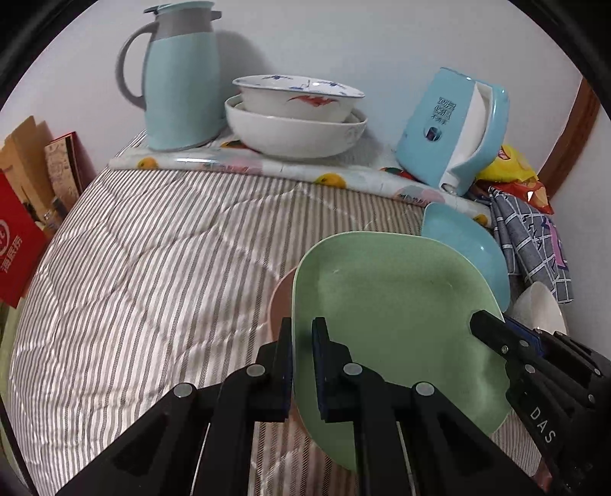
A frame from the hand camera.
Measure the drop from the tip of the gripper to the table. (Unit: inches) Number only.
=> 1.9
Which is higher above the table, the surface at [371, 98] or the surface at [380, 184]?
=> surface at [371, 98]
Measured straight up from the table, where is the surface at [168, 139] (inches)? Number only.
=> 1.0
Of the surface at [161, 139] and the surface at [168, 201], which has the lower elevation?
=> surface at [168, 201]
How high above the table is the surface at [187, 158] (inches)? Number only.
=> 0.7
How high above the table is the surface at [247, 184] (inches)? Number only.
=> 0.0
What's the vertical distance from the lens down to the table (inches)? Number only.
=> 6.9
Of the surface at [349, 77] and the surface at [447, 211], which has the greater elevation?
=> surface at [349, 77]
